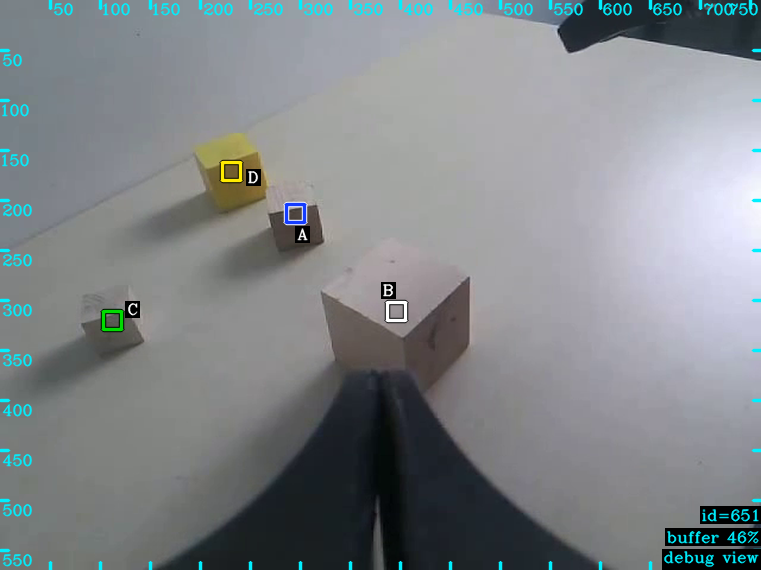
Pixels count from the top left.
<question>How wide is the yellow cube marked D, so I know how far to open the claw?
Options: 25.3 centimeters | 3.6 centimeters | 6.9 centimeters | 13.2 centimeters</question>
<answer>6.9 centimeters</answer>
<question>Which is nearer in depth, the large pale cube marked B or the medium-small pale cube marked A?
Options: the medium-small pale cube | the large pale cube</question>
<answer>the large pale cube</answer>
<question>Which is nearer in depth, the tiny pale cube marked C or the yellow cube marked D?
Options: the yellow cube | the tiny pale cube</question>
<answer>the tiny pale cube</answer>
